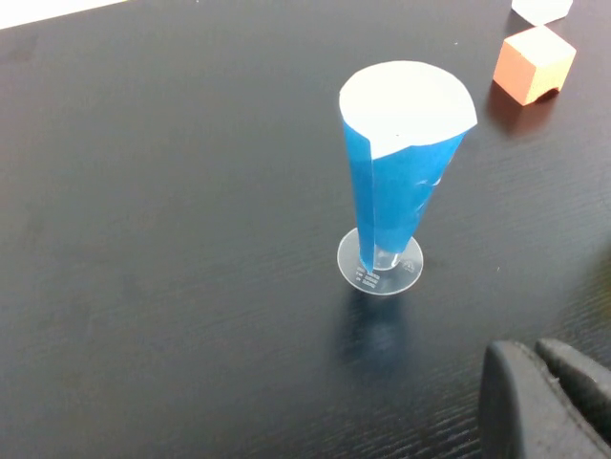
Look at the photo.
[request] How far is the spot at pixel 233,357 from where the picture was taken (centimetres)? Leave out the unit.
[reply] 32.2
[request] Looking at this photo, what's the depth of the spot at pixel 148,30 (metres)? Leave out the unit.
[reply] 0.516
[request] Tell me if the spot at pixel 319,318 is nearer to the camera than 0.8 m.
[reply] yes
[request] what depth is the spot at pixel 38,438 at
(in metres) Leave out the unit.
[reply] 0.297
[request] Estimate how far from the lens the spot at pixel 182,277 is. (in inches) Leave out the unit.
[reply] 14.0
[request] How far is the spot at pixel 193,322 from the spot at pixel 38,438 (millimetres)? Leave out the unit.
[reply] 96
